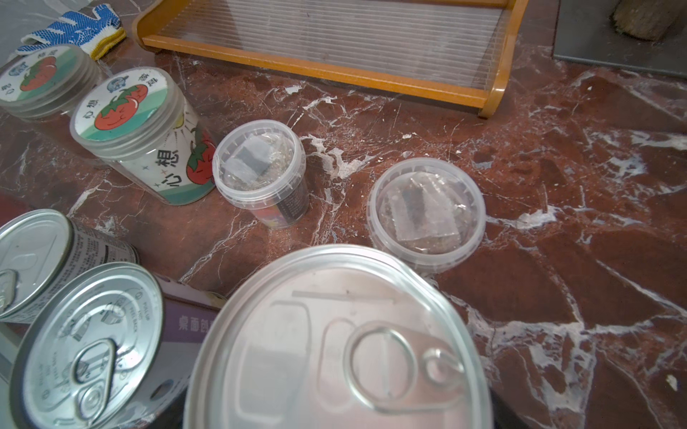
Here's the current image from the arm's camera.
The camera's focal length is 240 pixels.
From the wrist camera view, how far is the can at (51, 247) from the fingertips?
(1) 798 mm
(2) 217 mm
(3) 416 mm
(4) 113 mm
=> 2
